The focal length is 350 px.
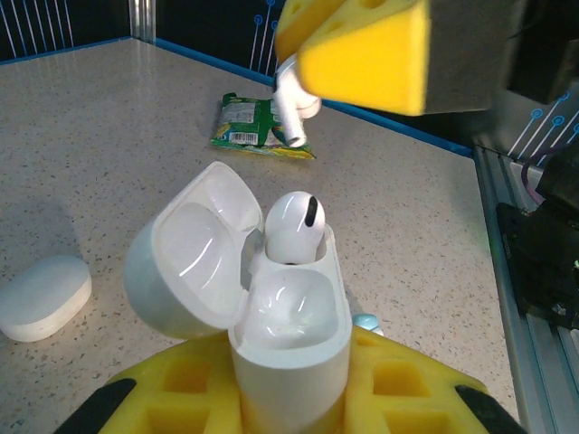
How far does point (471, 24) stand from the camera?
3.77 inches

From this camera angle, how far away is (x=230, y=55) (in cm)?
73.9

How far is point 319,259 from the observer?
8.0 centimetres

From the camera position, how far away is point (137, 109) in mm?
484

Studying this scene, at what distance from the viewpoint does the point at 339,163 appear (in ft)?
1.612

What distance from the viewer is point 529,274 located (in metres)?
0.374

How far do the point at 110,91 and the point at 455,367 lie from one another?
54.5 centimetres

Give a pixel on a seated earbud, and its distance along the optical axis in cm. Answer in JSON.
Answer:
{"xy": [294, 226], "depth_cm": 8.3}

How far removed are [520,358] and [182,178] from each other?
36.6 centimetres

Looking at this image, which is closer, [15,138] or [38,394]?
[38,394]

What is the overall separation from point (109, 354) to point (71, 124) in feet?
1.037

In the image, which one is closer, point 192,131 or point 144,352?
point 144,352

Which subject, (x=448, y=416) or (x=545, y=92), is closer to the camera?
(x=448, y=416)

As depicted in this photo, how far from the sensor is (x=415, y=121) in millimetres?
679

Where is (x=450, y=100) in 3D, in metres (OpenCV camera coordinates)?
(0.051, -0.037, 0.111)

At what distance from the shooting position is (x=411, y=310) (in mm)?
312

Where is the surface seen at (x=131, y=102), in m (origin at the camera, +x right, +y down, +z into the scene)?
(-0.223, -0.161, 0.495)

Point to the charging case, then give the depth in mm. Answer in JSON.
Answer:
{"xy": [289, 334], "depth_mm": 58}

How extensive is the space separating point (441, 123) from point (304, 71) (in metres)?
0.641
